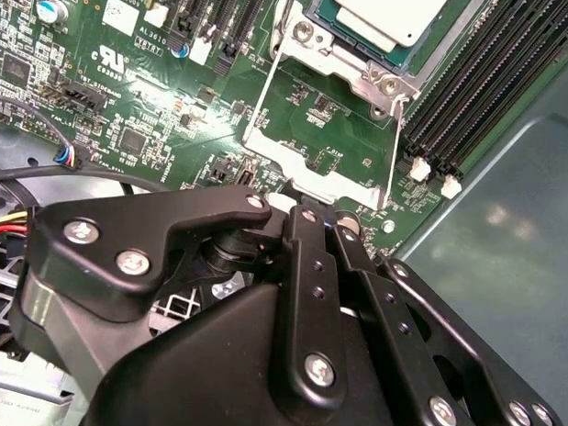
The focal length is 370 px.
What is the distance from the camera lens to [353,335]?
0.293 ft

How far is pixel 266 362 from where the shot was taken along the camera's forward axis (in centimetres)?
7.0

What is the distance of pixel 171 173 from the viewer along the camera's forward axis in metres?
0.193

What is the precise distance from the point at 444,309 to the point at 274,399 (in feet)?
0.236

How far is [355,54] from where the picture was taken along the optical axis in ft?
0.522

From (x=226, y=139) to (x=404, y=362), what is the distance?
0.455 feet

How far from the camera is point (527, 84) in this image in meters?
0.169

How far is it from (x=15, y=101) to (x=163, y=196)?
0.113 metres

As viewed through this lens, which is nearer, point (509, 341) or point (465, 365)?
point (465, 365)

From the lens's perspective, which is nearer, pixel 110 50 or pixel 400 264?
pixel 400 264

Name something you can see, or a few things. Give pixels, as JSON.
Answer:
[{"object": "cpu cover", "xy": [310, 183]}]

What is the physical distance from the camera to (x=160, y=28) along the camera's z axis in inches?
6.15

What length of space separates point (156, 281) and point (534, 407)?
3.70 inches

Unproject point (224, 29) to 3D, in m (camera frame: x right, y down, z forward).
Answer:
(-0.026, -0.078, 0.154)

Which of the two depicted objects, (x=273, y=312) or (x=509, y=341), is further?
(x=509, y=341)

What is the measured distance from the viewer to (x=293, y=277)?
0.088 meters

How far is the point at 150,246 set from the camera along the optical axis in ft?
0.252

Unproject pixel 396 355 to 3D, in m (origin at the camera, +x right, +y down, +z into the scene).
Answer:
(0.024, 0.030, 0.077)
